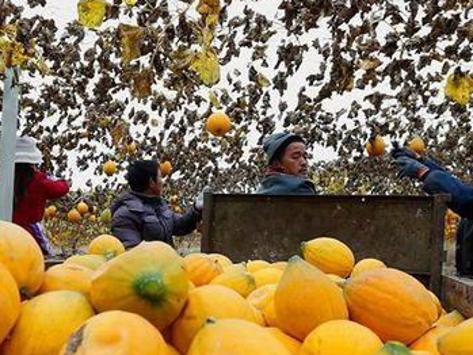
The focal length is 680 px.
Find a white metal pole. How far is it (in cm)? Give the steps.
Location: (7, 145)
Endpoints: (4, 220), (11, 68)
Size in pixels = sqrt((11 - 4)^2 + (220 - 68)^2) = 152 px
True size: about 75.2 cm
Distance from the camera = focal length * true size / size in pixels = 680 * 75.2 / 152 = 336.4 cm
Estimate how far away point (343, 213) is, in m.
2.55
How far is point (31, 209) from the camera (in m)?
3.70
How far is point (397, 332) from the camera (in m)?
1.47
